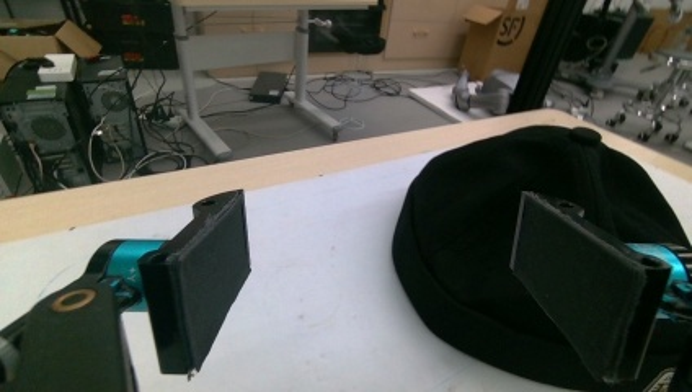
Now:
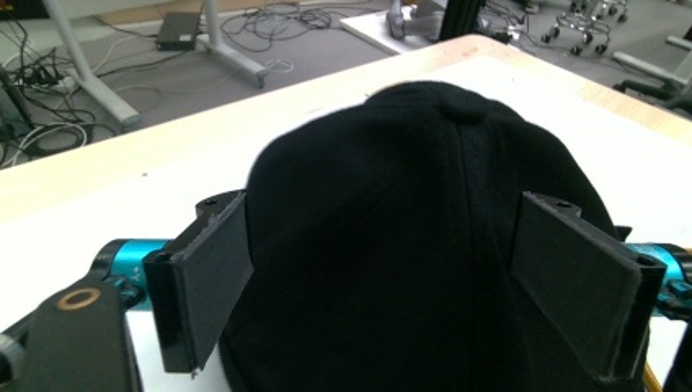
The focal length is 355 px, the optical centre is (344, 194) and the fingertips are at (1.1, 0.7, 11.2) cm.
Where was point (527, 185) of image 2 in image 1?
[621, 192]
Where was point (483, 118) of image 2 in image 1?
[598, 143]
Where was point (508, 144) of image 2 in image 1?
[610, 163]
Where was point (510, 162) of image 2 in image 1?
[610, 175]
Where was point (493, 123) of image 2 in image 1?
[603, 148]
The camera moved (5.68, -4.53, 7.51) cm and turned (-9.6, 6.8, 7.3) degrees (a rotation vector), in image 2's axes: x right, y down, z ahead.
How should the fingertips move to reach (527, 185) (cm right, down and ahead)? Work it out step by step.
Match in image 1: (621, 192)
Lens distortion: small
With the camera's turn undone = (621, 192) rotated by (9.6, -6.8, -7.3) degrees = (558, 104)
Parallax in y = 104 − 185 = -81 px
Pixels from centre = 104 − 194 = -90 px
Depth = (focal length × move down − pixels from centre × move ahead) / parallax = (355 × (-4.53) − (-90) × 7.51) / (-81) = (-1608.15 − (-675.9)) / (-81) = -932.25 / (-81) = 11.5 cm
Right of the camera = (x − centre x) × depth / focal length = (527 − 344) × 11.5 / 355 = 5.9 cm
Down from the camera = (y − centre y) × depth / focal length = (185 − 194) × 11.5 / 355 = -0.3 cm
From the fingertips = (right, down, depth) − fingertips = (5.9, -0.3, 11.5) − (1.1, 0.7, 11.2) = (4.8, -1.0, 0.3) cm
If I closed now, would that point be between the fingertips? maybe
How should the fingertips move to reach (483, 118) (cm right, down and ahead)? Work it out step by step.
Match in image 1: (598, 143)
Lens distortion: small
With the camera's turn undone = (598, 143) rotated by (9.6, -6.8, -7.3) degrees = (537, 58)
Parallax in y = 58 − 118 = -60 px
Pixels from centre = 58 − 194 = -136 px
Depth = (focal length × move down − pixels from centre × move ahead) / parallax = (355 × (-4.53) − (-136) × 7.51) / (-60) = (-1608.15 − (-1021.36)) / (-60) = -586.79 / (-60) = 9.8 cm
Right of the camera = (x − centre x) × depth / focal length = (483 − 344) × 9.8 / 355 = 3.8 cm
Down from the camera = (y − centre y) × depth / focal length = (118 − 194) × 9.8 / 355 = -2.1 cm
From the fingertips = (right, down, depth) − fingertips = (3.8, -2.1, 9.8) − (1.1, 0.7, 11.2) = (2.7, -2.8, -1.4) cm
If I closed now, would that point be between the fingertips? no
